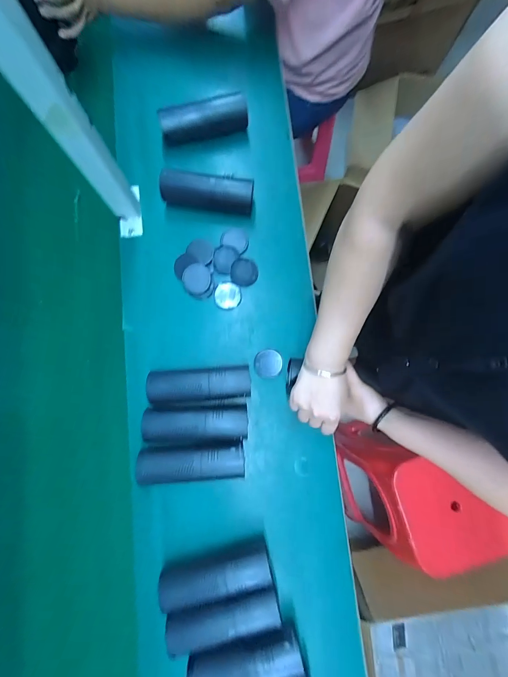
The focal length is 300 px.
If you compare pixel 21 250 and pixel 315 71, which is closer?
pixel 21 250

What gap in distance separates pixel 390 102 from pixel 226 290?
139.6 centimetres

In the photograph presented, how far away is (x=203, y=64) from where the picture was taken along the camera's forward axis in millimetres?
611

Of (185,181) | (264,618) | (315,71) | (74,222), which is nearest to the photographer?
(264,618)

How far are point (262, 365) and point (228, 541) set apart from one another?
28.6 centimetres

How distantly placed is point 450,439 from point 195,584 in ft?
1.354

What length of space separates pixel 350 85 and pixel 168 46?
0.491 meters

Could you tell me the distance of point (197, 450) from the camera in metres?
0.461

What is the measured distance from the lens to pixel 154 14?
547mm

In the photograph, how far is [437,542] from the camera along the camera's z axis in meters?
0.754

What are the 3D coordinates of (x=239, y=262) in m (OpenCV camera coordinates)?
(-0.027, -0.137, 0.536)

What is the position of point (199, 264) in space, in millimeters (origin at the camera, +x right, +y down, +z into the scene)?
(-97, -132, 532)

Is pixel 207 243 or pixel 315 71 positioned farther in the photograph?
pixel 315 71

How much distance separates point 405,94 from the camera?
1.288 metres

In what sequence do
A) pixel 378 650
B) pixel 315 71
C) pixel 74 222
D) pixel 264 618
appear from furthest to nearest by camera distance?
pixel 378 650 > pixel 315 71 > pixel 74 222 > pixel 264 618

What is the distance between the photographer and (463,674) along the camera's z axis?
85.7 cm

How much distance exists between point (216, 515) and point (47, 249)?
0.578m

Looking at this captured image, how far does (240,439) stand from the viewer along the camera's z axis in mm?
465

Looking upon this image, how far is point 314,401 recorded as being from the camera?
42.5 cm

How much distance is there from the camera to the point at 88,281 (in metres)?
0.632

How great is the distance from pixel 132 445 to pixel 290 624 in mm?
369

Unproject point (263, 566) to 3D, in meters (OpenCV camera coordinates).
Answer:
(0.014, 0.342, 0.446)

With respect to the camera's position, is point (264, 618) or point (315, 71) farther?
point (315, 71)
